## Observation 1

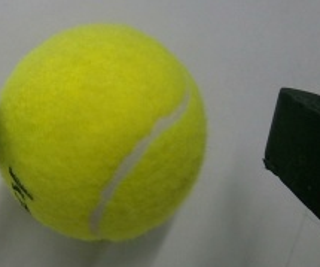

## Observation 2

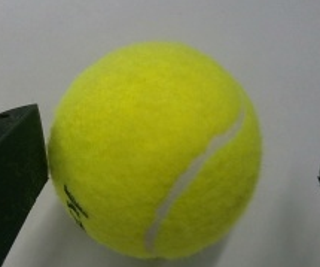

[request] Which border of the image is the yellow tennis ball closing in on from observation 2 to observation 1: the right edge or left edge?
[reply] left edge
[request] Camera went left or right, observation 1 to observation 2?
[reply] left
